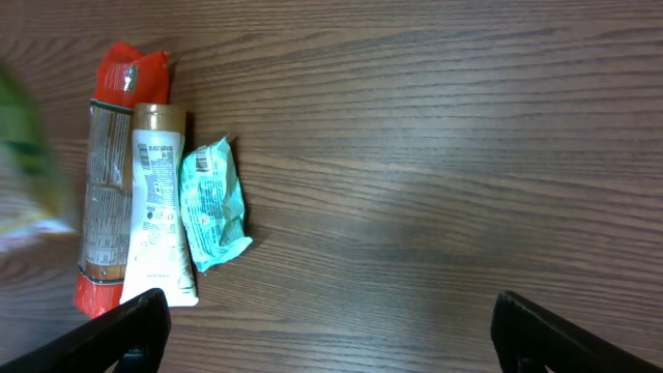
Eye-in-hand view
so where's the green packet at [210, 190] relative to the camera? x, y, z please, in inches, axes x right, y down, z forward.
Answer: (-4.5, 0.2, 12.8)
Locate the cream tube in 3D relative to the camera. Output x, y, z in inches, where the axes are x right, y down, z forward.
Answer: (-6.8, 3.2, 13.4)
